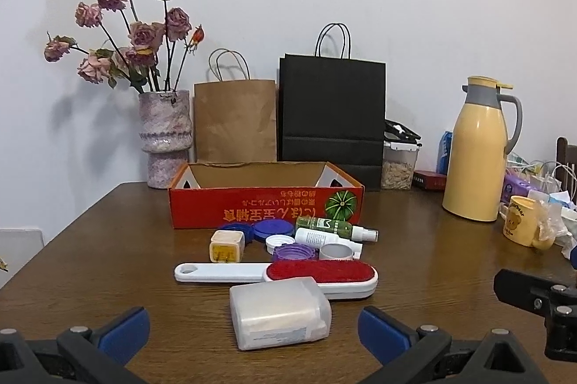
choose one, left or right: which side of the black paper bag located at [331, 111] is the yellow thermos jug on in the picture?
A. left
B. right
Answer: B. right
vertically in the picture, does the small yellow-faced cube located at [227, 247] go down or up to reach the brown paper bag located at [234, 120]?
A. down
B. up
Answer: B. up
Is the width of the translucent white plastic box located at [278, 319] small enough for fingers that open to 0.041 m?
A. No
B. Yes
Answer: A. No
